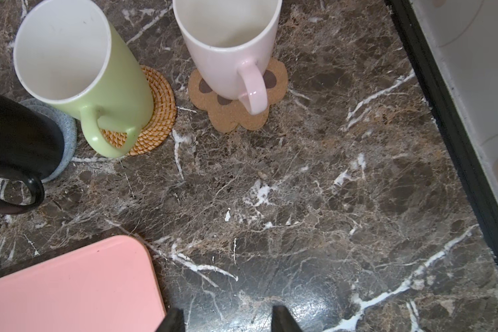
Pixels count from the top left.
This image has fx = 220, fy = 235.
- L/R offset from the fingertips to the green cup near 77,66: Left by 15.1 cm
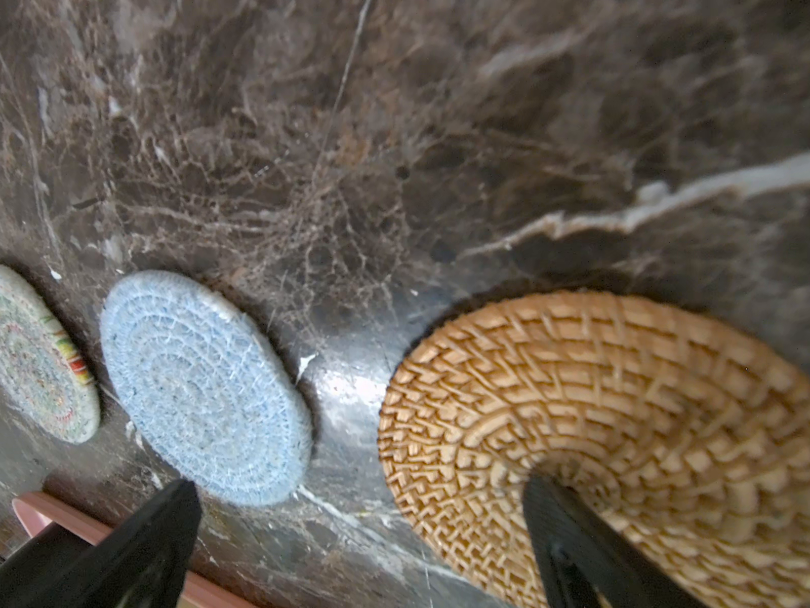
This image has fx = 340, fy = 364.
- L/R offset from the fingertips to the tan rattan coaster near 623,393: Right by 5.8 cm
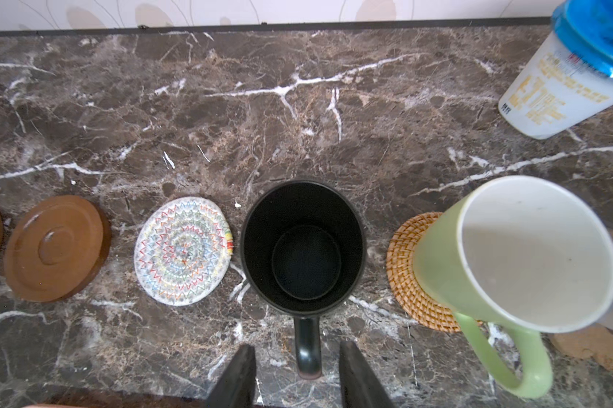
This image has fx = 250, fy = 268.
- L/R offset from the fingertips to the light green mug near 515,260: Right by 16.7 cm
